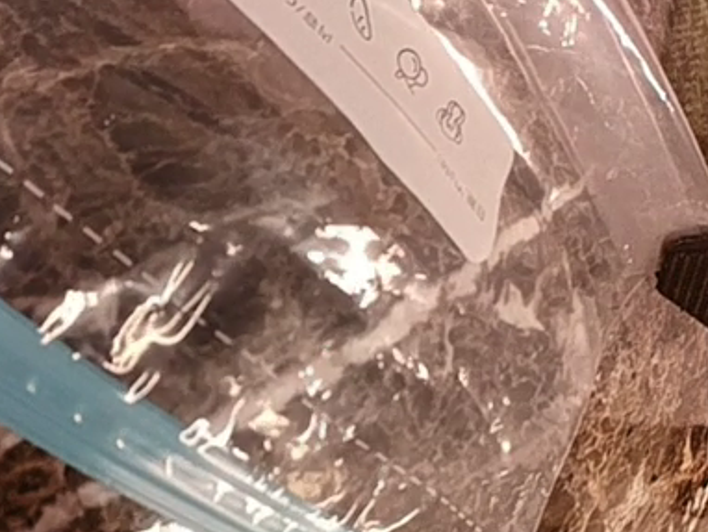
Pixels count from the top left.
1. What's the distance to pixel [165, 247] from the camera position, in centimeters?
around 8.7cm
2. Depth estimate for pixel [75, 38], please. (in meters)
around 0.078m
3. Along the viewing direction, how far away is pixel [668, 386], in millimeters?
around 208mm
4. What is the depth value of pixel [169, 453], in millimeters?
around 85mm
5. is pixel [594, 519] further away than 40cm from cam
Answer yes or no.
no
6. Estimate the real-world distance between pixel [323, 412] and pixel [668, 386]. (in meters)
around 0.159m
